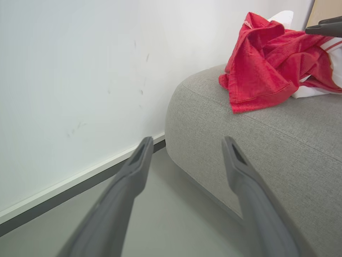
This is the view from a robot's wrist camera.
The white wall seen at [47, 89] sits 0.37 m from the camera.
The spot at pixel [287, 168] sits 0.25 m from the camera.
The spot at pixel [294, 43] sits 0.27 m from the camera.
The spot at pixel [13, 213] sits 0.41 m from the camera.
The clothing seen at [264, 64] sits 0.28 m from the camera.
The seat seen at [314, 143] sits 0.24 m from the camera.
